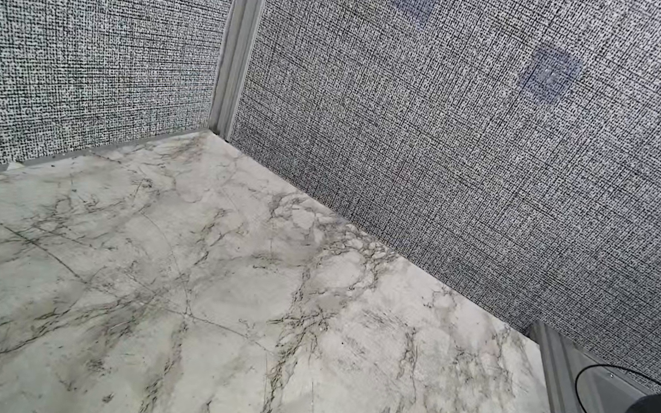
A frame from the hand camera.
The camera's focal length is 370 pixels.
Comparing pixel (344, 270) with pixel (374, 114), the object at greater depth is pixel (374, 114).
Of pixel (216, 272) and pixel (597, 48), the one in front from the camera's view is pixel (216, 272).
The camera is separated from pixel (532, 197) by 60cm.
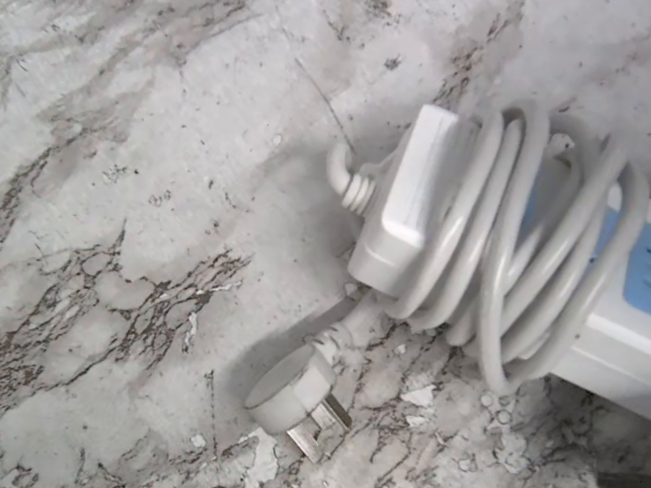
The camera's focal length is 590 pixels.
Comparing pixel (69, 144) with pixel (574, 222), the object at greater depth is pixel (69, 144).
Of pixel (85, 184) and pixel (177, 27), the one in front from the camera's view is pixel (85, 184).
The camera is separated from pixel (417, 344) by 25cm.
